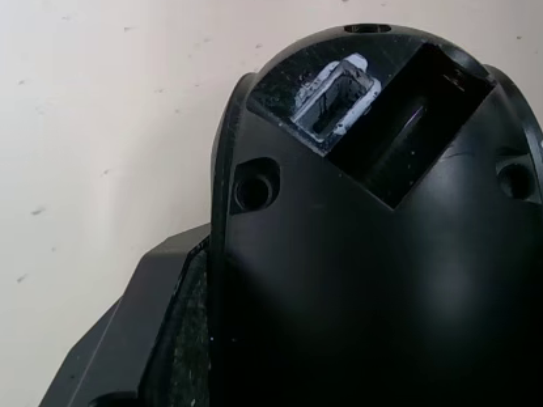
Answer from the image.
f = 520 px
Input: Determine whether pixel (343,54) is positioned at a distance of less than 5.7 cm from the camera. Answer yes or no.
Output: No.
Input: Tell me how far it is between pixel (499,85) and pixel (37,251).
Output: 12.0 cm.
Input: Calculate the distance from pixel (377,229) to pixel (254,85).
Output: 3.2 cm.
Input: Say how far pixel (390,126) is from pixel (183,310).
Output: 4.3 cm.
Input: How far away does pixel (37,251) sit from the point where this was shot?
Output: 14.2 cm.
